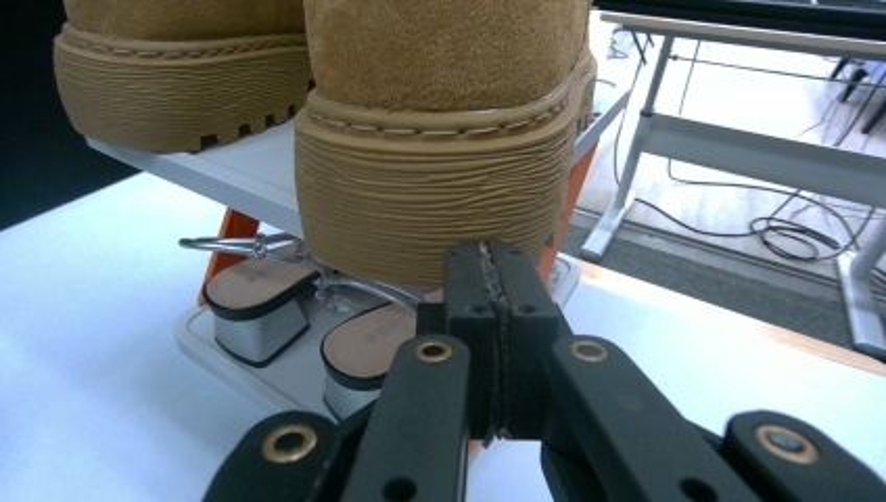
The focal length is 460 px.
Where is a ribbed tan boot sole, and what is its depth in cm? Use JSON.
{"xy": [416, 183], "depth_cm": 12.2}
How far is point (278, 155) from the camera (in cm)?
21.2
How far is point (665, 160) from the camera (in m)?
2.109
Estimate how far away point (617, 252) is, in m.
1.551
